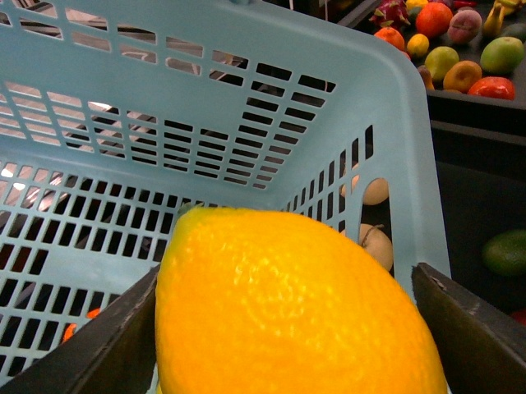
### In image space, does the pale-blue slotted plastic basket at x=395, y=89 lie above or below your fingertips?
above

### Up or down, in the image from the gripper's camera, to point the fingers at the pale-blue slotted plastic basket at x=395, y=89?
up

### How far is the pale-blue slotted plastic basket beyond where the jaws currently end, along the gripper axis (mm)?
125 millimetres

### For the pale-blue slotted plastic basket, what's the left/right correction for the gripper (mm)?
70 millimetres to the right

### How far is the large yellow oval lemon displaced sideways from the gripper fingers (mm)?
3 millimetres to the left

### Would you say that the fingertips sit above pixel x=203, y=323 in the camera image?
yes

